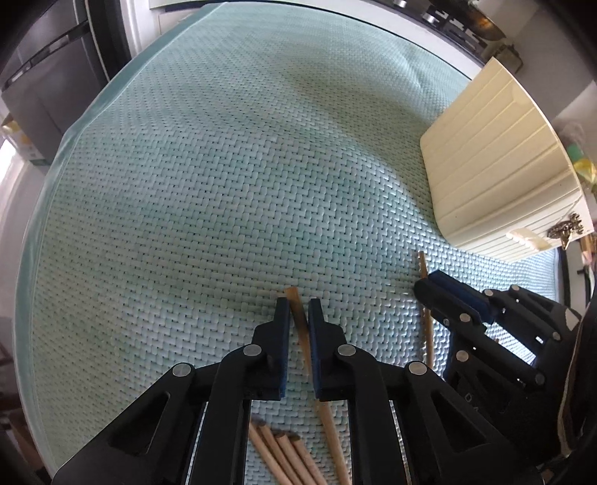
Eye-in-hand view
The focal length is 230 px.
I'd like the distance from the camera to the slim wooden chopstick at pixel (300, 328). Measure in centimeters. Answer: 11.6 cm
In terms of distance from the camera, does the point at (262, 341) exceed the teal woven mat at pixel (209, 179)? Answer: No
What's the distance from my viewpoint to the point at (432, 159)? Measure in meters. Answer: 0.158 m
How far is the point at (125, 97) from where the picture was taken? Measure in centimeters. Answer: 13.8 cm
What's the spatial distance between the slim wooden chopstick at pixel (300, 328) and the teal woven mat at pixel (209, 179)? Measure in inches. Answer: 4.0 in
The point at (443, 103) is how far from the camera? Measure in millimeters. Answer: 234 mm
